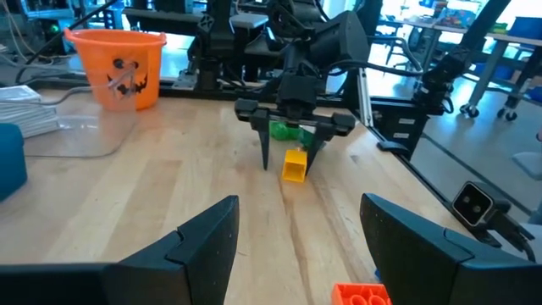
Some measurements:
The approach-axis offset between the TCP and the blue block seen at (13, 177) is 6.9 inches.
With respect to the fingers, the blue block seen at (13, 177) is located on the left.
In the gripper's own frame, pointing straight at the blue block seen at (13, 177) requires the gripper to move down.
